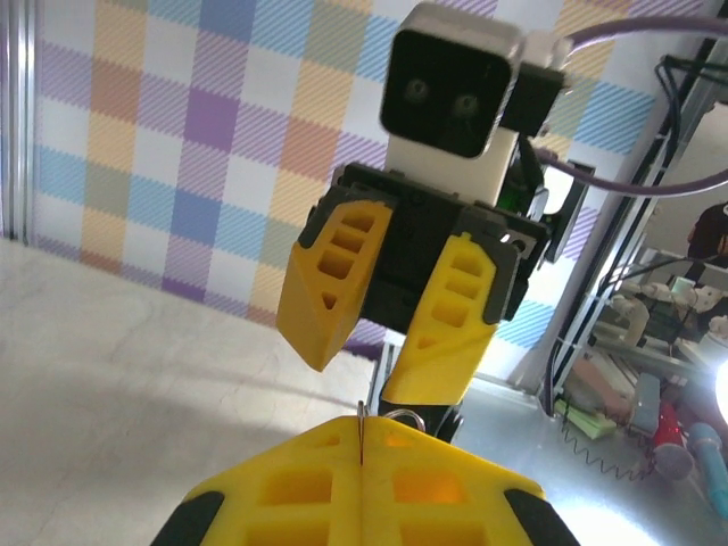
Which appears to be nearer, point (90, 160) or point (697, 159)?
point (697, 159)

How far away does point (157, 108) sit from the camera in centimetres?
76.2

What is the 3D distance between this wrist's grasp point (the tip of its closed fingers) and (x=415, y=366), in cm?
3.7

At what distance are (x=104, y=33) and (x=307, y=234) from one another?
809 mm

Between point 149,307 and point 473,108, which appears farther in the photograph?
point 149,307

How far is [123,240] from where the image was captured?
851 millimetres

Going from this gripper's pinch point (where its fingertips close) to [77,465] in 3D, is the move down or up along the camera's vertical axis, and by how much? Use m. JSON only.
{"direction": "down", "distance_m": 0.150}

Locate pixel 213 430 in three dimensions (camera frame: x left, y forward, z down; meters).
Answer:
(0.168, 0.517, 0.181)

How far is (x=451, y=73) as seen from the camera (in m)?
0.150

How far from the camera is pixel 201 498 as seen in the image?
2.48 inches

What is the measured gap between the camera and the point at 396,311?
202 millimetres

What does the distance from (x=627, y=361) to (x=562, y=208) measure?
81.7cm

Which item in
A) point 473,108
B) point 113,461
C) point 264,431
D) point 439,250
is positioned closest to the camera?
point 473,108

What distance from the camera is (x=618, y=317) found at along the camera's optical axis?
3.835ft

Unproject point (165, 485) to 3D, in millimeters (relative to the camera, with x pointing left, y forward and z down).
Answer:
(188, 434, 207)

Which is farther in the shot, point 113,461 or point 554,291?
point 554,291

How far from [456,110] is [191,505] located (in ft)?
0.475

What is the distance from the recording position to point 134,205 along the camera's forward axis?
0.824 metres

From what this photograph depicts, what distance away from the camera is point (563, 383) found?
0.780 meters

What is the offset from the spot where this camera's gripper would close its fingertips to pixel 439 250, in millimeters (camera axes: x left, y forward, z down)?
(-34, 95, -45)

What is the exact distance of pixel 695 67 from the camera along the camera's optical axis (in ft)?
1.565

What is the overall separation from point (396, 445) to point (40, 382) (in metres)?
0.578

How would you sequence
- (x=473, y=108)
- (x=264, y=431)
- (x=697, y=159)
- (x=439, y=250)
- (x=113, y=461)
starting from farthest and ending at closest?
(x=697, y=159) → (x=264, y=431) → (x=113, y=461) → (x=439, y=250) → (x=473, y=108)

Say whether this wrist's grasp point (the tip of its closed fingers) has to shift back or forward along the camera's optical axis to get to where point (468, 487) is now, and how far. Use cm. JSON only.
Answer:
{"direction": "back", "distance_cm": 2.8}

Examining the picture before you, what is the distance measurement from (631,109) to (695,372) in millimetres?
792

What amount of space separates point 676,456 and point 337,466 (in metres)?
0.801

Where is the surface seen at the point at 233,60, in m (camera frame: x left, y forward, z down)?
(0.201, 0.719, -0.346)
